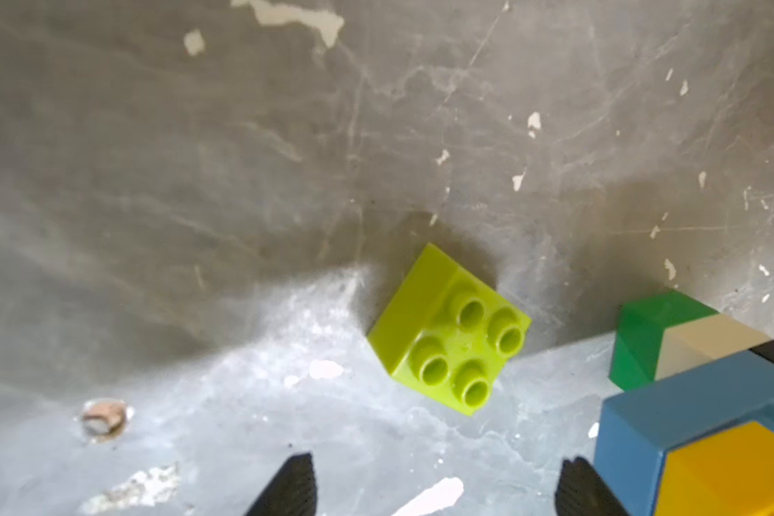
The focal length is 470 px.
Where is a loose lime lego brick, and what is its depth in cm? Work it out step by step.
Pixel: (448, 331)
Endpoints: (392, 297), (501, 369)
Span in the image = √((501 - 392)² + (369 - 297)²) = 131 px
Actual span ≈ 3.6 cm
Distance = focal length × actual span / span in the image = 470 × 3.6 / 131 = 12.9 cm
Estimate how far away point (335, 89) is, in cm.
11.2
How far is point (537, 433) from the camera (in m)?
0.18
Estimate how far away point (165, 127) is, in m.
0.10
